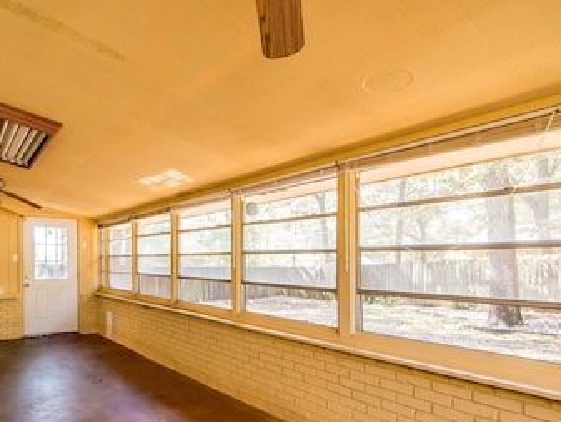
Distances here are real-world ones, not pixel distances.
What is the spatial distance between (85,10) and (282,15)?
985 mm

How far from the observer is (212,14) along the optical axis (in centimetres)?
156

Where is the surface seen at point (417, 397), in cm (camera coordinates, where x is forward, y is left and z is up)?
(234, -78, -114)

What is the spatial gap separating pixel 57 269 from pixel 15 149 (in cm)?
372

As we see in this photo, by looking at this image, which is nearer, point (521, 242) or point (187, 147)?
point (521, 242)

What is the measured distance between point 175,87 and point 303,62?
0.70m

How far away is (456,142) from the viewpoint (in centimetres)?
242

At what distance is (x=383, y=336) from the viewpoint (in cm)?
262

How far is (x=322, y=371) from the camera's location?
279 centimetres

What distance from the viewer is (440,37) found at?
172 centimetres

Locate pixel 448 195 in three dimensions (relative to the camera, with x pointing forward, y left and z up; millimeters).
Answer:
(2541, -934, 54)

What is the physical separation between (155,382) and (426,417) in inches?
107

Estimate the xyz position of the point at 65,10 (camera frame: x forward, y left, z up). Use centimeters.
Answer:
(150, 92, 83)

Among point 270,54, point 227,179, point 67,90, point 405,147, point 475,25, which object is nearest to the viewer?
point 270,54

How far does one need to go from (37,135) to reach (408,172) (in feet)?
9.00

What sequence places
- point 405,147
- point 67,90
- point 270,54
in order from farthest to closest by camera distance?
point 405,147, point 67,90, point 270,54

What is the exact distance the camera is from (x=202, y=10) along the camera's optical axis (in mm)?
1538

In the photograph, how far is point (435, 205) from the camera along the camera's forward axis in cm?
259

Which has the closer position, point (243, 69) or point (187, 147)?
point (243, 69)

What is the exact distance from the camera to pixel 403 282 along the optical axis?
262 cm

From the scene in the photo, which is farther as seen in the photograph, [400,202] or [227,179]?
[227,179]

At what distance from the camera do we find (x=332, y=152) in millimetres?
2937

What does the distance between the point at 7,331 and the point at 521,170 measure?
6750mm
